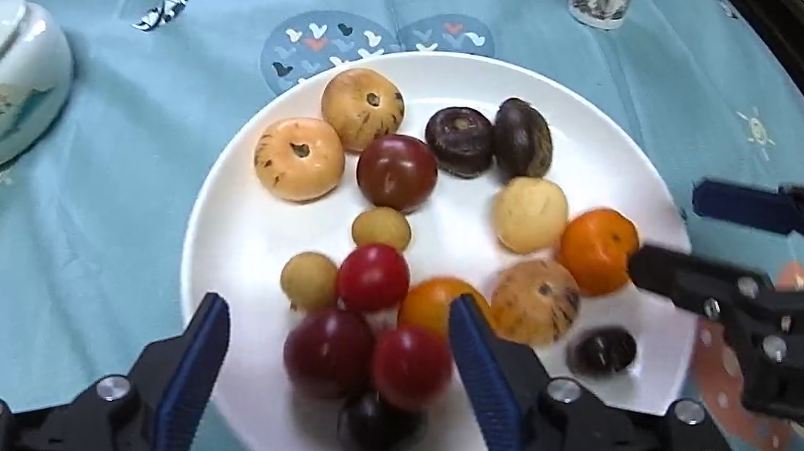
**Question:** the red tomato seen at (372,276) broader than 7.1 centimetres
**Answer:** no

**Question:** Can you tell how far the orange seen at (597,243) is from the camera in cm?
**Answer:** 18.4

**Question:** Along the viewing direction, how far away is the red tomato seen at (372,276) in cm?
**Answer:** 17.9

**Question:** how far the red tomato seen at (372,276) from the orange seen at (597,243)
Report lengths in cm.
**Answer:** 10.7

